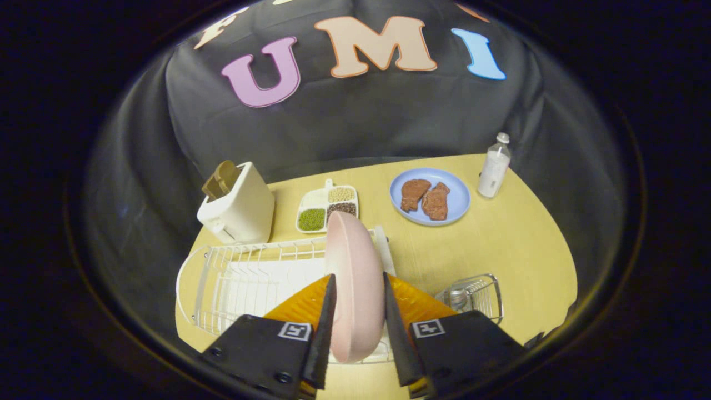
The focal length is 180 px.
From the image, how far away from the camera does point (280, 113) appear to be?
49.0cm

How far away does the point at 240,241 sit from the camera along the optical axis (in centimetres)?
33.0

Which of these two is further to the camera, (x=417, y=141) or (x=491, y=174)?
(x=417, y=141)

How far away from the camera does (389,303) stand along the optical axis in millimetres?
96

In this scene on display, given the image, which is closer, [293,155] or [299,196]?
[299,196]

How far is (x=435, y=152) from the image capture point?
24.50 inches

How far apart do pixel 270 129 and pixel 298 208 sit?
0.357 meters

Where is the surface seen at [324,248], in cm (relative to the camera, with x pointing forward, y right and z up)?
(35.5, -7.3, -9.4)

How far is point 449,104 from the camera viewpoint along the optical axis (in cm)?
46.9

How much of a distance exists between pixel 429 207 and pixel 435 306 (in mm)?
335

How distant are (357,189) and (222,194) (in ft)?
1.165

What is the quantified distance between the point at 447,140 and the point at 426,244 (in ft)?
1.574

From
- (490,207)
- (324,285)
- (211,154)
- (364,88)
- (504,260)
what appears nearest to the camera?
(324,285)

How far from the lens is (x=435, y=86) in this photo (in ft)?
1.405

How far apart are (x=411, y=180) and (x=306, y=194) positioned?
29.2 cm

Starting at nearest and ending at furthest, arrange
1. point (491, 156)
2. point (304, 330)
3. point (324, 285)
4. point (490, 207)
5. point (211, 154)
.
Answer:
point (304, 330) → point (324, 285) → point (491, 156) → point (490, 207) → point (211, 154)

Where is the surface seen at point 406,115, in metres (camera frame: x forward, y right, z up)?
(0.523, 0.154, 0.351)

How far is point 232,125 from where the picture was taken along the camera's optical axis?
0.477m

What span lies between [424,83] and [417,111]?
0.410ft

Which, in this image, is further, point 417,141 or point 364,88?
point 417,141

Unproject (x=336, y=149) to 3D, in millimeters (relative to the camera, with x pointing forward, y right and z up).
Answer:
(622, -88, 240)

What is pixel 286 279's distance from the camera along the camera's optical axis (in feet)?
0.994

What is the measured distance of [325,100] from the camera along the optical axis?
1.565 ft
